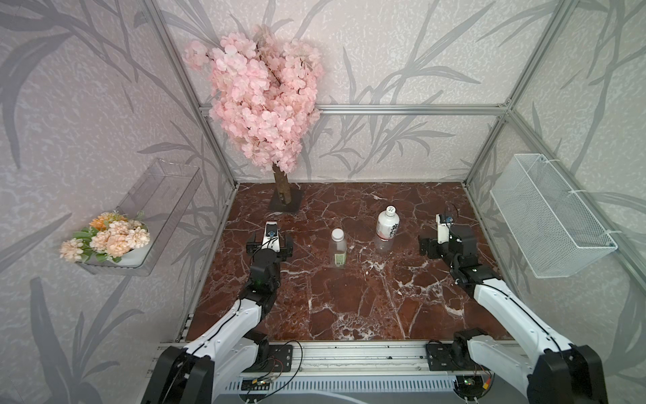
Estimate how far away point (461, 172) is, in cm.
123.9
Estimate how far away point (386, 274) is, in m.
0.928
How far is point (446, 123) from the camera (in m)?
1.039
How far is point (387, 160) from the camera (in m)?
1.188
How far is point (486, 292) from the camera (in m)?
0.551
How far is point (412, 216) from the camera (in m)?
1.099
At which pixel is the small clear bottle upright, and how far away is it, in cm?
(338, 243), 91.4 cm
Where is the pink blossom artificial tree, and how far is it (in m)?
(275, 117), 0.650 m
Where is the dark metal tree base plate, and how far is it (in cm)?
(276, 204), 113.5 cm
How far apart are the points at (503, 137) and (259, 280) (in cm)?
107.4
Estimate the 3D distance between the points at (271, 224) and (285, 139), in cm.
26.2
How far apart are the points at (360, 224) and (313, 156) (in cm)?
38.9
